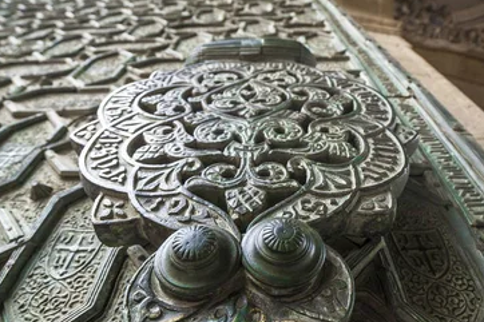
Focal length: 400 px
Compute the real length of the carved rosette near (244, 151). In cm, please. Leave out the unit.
33.8
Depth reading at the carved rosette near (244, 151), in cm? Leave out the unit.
40.5
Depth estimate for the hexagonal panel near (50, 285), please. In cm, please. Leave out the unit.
41.7
